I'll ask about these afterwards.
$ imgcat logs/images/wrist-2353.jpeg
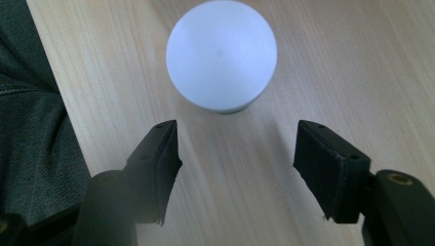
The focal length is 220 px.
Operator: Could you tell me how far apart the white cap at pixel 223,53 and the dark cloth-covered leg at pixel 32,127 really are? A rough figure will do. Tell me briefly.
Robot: Around 231 mm.
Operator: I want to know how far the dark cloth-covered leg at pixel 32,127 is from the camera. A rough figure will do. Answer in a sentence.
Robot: It's about 218 mm away.
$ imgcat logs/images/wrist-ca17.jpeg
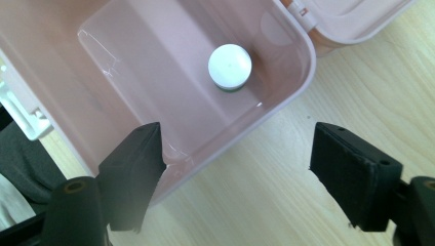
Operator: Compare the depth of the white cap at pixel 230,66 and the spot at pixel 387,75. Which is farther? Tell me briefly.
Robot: Probably the spot at pixel 387,75.
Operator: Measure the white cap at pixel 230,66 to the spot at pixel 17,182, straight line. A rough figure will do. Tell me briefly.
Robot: Close to 356 mm.
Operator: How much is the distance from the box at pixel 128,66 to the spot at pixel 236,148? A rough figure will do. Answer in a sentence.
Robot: The distance is about 162 mm.
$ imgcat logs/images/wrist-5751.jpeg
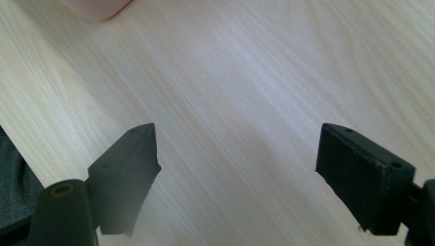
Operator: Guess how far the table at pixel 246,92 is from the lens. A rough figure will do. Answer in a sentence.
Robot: That's 172 mm.
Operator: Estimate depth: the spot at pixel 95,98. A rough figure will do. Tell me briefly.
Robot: Roughly 182 mm.
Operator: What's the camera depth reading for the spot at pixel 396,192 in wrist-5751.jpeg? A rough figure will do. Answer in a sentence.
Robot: The depth is 65 mm.
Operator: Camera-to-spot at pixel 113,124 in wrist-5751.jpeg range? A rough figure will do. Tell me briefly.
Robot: Roughly 182 mm.
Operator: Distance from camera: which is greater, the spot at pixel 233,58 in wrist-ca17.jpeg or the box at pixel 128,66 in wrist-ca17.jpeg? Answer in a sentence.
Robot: The more distant is the box at pixel 128,66 in wrist-ca17.jpeg.
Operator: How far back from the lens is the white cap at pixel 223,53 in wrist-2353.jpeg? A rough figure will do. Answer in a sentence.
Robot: That's 82 mm.
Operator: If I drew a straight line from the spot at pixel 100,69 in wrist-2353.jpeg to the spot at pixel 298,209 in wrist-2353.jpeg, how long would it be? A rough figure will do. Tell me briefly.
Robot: Close to 149 mm.
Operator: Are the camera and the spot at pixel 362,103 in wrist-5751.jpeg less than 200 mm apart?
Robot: Yes.
